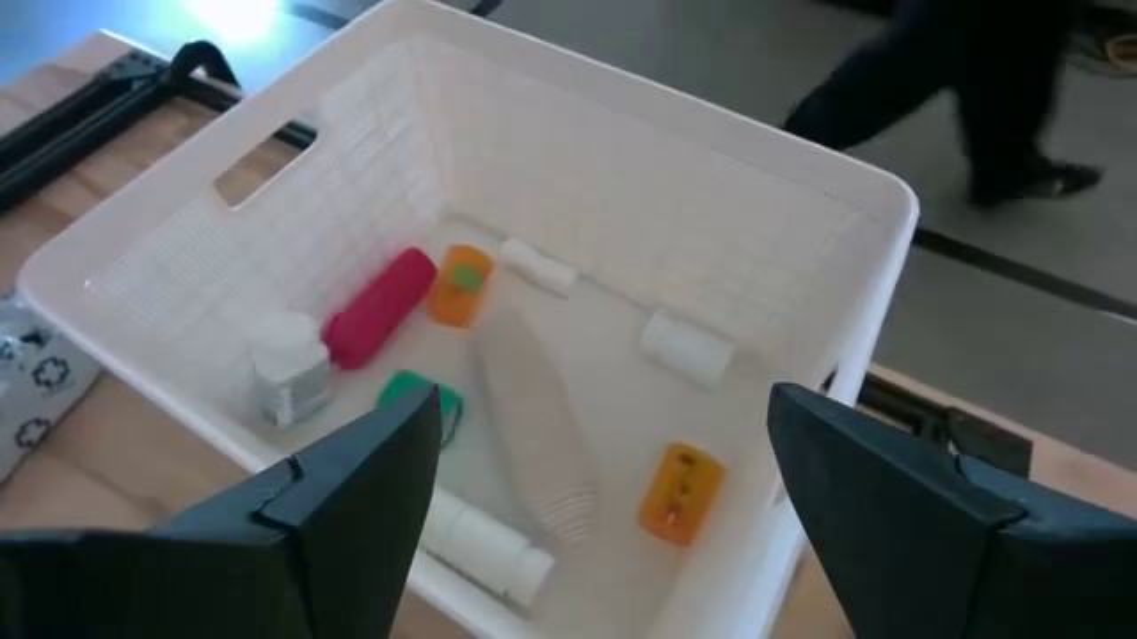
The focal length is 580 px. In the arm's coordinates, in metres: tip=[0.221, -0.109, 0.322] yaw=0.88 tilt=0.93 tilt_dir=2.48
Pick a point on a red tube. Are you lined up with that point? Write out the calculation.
Red tube: at (379, 304)
Where the gripper would land if it went straight down: (604, 609)
Offset right in the picture ≈ -0.178 m
Offset up in the picture ≈ 0.221 m
Picture right, in the arm's axes = (cos(yaw), sin(yaw)) = (cos(0.88), sin(0.88)) = (0.637, 0.771)
Picture up, in the arm's axes = (-sin(yaw), cos(yaw)) = (-0.771, 0.637)
Move = offset right × picture right + offset up × picture up = -0.178 × (0.637, 0.771) + 0.221 × (-0.771, 0.637) = (-0.284, 0.004) m
Goal = tip + move = (0.221, -0.109) + (-0.284, 0.004) = (-0.063, -0.105) m
Distance to move = √((-0.284)² + 0.004²) = 0.284 m
Lined up (within 0.02 m)? 0.284 ≥ 0.02, so no
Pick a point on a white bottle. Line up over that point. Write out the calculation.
White bottle: at (290, 370)
Where the gripper would land if it went straight down: (604, 609)
Offset right in the picture ≈ -0.220 m
Offset up in the picture ≈ 0.147 m
Picture right, in the arm's axes = (cos(yaw), sin(yaw)) = (cos(0.88), sin(0.88)) = (0.637, 0.771)
Picture up, in the arm's axes = (-sin(yaw), cos(yaw)) = (-0.771, 0.637)
Move = offset right × picture right + offset up × picture up = -0.220 × (0.637, 0.771) + 0.147 × (-0.771, 0.637) = (-0.253, -0.076) m
Goal = tip + move = (0.221, -0.109) + (-0.253, -0.076) = (-0.032, -0.185) m
Distance to move = √((-0.253)² + (-0.076)²) = 0.264 m
Lined up already (within 0.02 m)? 0.264 ≥ 0.02, so no
